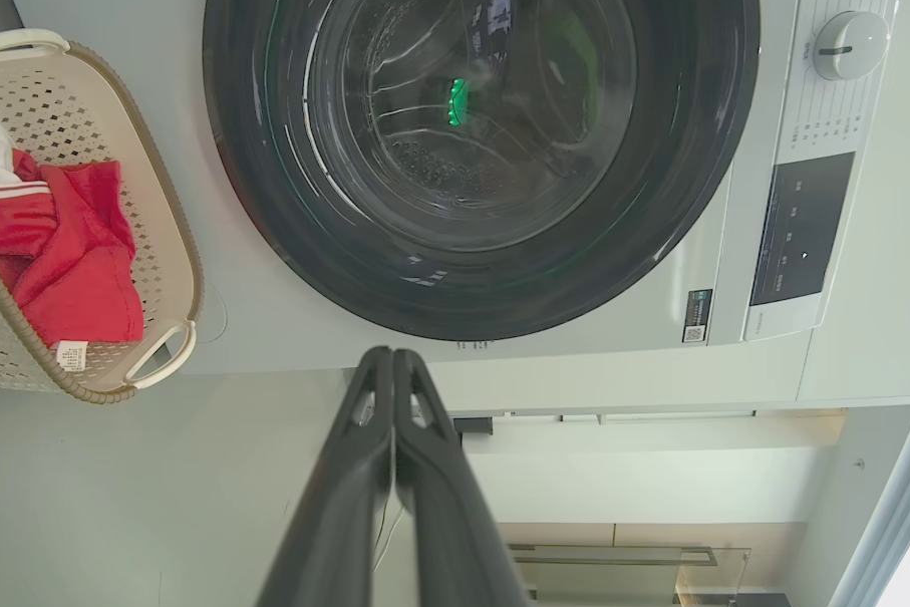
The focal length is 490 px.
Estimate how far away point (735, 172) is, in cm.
47.4
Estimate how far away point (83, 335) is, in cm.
39.6
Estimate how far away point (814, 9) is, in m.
0.410
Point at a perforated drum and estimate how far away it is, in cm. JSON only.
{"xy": [449, 172], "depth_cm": 49.0}
